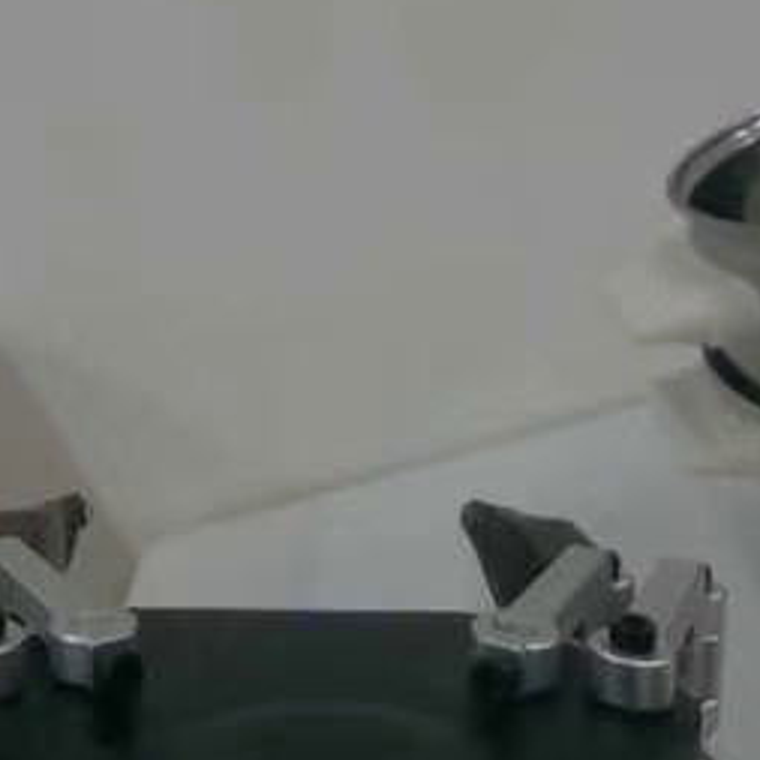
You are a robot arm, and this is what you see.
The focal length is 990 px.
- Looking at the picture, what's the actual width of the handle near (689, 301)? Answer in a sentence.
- That'd be about 2.2 inches.
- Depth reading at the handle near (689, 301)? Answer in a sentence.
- I'd say 14.4 inches.
